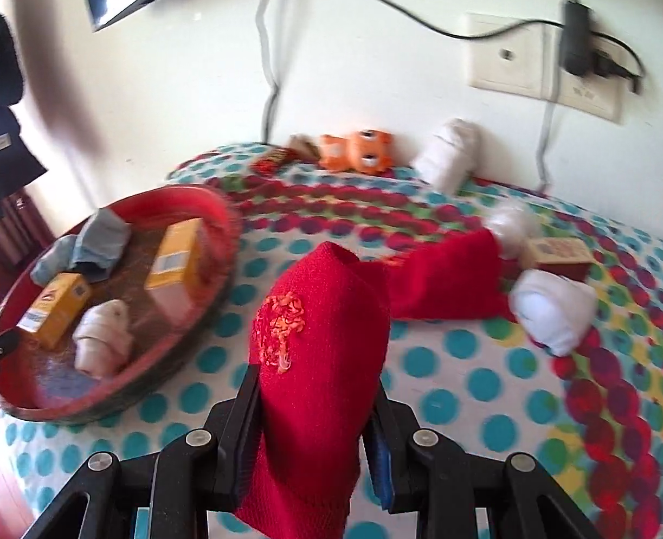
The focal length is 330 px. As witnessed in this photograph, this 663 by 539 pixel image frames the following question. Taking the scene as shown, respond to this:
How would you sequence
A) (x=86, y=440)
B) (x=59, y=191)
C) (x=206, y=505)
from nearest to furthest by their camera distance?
(x=206, y=505) → (x=86, y=440) → (x=59, y=191)

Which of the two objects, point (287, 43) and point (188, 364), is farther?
point (287, 43)

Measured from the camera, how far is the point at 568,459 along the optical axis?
0.147m

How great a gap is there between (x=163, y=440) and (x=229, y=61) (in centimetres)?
41.9

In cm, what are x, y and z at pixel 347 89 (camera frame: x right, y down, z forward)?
(2.1, -20.9, 34.7)

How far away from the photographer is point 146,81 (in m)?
0.386

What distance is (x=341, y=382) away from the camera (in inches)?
3.42

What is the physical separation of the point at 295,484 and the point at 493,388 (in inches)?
6.69

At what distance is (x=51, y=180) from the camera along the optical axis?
59.2 cm

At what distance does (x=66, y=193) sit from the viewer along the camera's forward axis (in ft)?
2.001

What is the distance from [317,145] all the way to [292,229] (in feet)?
0.430

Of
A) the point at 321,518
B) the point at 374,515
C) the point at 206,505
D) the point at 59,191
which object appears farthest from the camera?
the point at 59,191

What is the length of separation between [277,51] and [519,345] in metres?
0.391

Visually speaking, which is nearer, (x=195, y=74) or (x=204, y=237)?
(x=204, y=237)

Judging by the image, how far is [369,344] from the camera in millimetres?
94

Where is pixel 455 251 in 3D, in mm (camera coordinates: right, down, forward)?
(100, -16, 258)

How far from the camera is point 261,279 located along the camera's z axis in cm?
30.8

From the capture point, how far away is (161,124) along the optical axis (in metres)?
0.436

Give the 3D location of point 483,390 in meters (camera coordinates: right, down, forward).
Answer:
(0.105, 0.080, 0.199)

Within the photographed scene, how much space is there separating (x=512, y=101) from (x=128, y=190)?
0.646 meters

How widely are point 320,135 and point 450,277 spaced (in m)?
0.251

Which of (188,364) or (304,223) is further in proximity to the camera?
(304,223)

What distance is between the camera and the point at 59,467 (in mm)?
168
